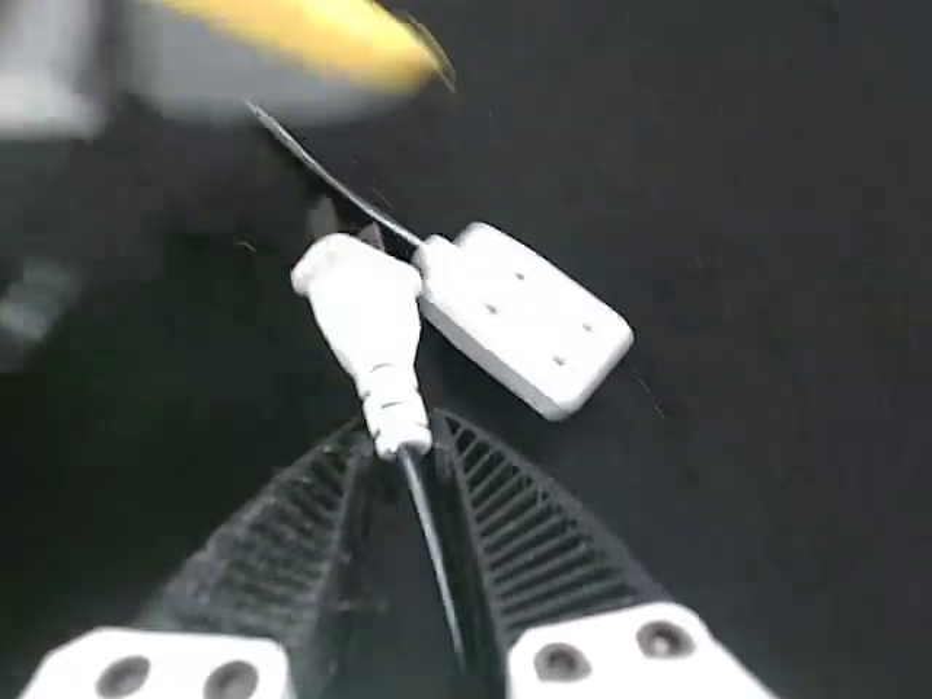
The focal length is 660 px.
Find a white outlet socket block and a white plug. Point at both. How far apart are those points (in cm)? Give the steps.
White outlet socket block: at (500, 302), depth: about 17.2 cm
White plug: at (360, 290), depth: about 13.4 cm
Gap across the image: about 3.1 cm
Depth gap = 17.2 - 13.4 = 3.8 cm
Straight-line distance = sqrt(gap across the image^2 + depth gap^2) = sqrt(3.1^2 + 3.8^2) = 4.9 cm
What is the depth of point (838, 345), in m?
0.203
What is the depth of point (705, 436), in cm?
18.9
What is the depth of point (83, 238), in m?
0.176
